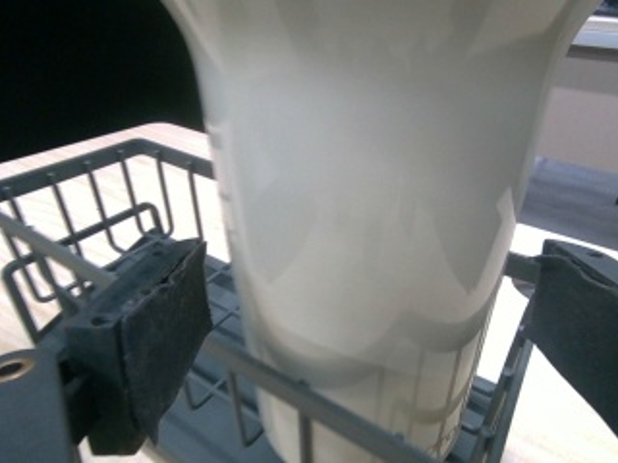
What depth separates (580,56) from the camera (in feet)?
3.961

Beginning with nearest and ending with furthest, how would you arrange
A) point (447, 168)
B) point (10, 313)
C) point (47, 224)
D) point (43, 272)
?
point (447, 168) < point (43, 272) < point (10, 313) < point (47, 224)

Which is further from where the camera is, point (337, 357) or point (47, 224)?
point (47, 224)

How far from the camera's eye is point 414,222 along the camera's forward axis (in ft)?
0.260

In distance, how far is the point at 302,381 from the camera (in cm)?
10.9

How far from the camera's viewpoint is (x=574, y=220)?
171.3 centimetres

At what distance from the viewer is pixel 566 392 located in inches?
8.64

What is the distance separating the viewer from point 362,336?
3.74 inches

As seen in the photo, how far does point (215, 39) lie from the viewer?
0.075 m

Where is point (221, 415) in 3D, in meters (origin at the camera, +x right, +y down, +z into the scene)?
(-0.039, 0.082, 0.189)

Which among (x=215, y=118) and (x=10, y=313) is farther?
(x=10, y=313)

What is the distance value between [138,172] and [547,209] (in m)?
1.813

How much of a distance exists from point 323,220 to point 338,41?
0.033 metres

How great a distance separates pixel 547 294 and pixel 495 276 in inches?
0.50

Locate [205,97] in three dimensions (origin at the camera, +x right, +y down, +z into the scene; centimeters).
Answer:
(-2.1, -2.8, 8.8)

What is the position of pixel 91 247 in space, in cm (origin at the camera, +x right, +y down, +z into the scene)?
(-17.1, 1.3, 34.0)

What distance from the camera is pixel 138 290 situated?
0.244ft

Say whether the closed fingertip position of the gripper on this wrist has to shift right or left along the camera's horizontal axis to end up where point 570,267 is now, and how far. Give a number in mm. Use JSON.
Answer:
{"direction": "right", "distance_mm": 38}

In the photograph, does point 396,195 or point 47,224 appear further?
point 47,224

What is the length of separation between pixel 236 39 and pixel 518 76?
48 mm

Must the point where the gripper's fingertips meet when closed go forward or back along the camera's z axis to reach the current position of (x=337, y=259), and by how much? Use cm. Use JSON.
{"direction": "back", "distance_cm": 2.6}

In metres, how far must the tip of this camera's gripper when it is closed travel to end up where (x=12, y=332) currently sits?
0.252

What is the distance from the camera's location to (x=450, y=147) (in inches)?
2.84

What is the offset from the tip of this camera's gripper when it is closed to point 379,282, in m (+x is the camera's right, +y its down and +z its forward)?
(0.000, 0.004, -0.025)

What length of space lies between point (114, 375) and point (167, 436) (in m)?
0.143

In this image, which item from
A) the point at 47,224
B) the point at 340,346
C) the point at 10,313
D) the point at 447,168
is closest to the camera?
the point at 447,168

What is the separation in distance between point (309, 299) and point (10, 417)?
56mm
